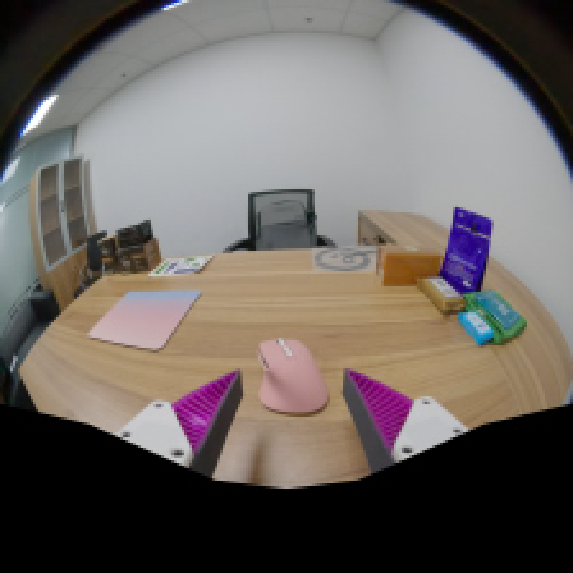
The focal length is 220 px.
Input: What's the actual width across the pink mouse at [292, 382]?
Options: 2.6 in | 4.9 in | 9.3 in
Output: 2.6 in
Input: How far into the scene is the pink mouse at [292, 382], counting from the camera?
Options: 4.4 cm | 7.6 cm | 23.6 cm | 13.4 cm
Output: 23.6 cm
